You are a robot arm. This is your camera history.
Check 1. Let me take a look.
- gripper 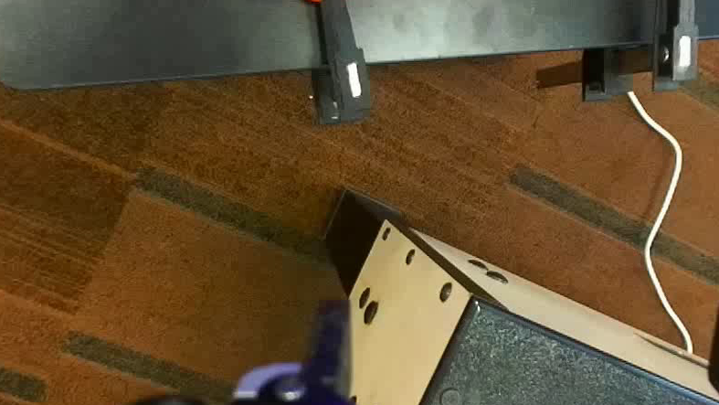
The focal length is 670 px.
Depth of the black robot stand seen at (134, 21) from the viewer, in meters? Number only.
0.40

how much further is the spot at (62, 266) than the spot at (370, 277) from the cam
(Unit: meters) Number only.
0.55

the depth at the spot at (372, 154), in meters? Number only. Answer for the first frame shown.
1.25

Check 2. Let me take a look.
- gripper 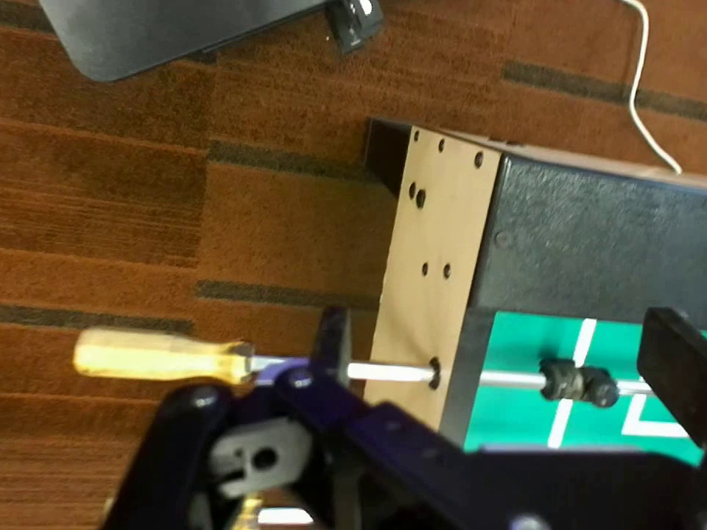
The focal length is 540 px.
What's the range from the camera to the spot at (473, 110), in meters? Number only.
1.23

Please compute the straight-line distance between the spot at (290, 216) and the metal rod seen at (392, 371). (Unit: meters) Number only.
0.83

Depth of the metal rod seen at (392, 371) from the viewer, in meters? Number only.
0.46

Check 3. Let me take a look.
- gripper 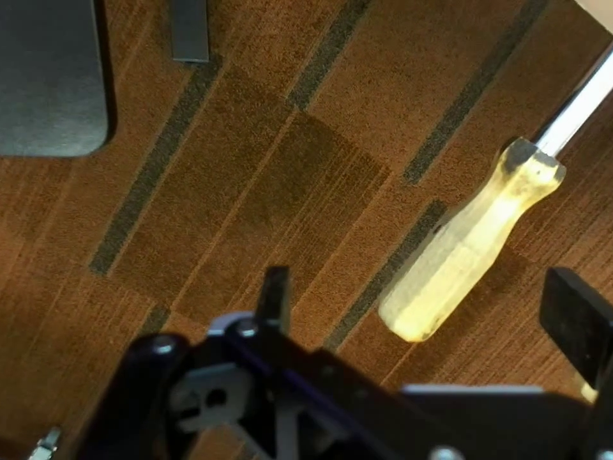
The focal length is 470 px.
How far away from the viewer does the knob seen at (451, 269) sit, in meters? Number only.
0.24

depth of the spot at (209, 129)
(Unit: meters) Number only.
1.06

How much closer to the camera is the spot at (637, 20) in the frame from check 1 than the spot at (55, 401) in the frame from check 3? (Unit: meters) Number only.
0.87

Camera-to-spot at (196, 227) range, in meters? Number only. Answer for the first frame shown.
1.21

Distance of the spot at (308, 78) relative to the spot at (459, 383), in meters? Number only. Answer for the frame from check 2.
0.89

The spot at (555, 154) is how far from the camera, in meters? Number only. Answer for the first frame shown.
1.30

